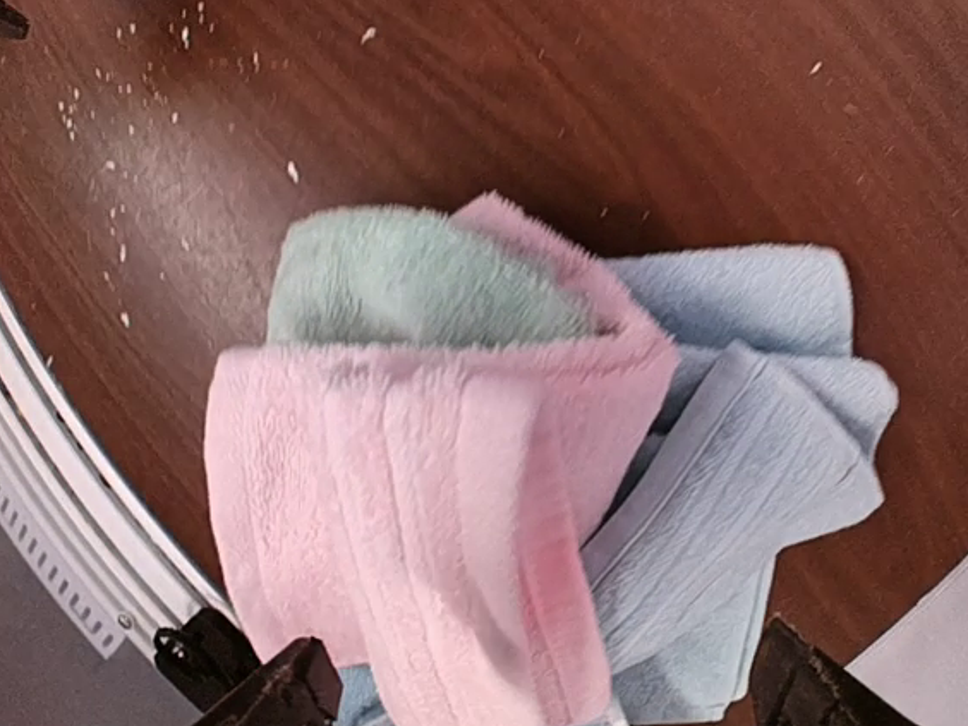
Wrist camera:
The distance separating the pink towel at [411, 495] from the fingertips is 60 mm.
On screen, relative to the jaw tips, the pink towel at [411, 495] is higher.
